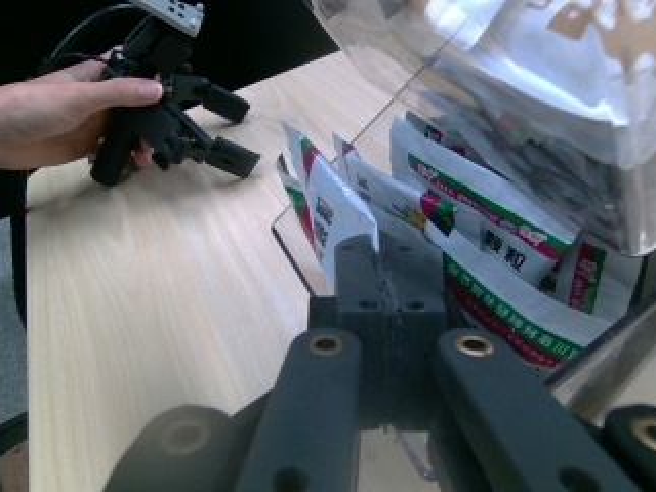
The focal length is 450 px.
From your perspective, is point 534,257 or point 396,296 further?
point 534,257

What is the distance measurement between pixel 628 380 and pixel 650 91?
11.5 centimetres

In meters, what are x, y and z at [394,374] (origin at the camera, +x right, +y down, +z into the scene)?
(0.012, 0.023, 0.081)

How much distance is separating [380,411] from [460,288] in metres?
0.075

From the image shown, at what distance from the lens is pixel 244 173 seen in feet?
1.189

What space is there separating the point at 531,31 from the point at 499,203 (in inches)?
2.60

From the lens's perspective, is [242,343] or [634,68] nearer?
[634,68]

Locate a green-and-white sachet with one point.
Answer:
(341,220)

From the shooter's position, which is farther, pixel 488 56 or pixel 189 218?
pixel 189 218

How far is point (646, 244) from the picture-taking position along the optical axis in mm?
96

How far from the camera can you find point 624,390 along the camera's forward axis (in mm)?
146

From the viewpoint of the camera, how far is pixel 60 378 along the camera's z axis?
0.265 meters

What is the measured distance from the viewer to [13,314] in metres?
1.387

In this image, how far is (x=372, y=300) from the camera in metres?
0.082

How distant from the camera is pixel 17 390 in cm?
118.7

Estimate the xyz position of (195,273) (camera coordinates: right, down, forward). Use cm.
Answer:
(-9.0, 1.9, 30.4)

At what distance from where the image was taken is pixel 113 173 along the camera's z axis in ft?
1.268
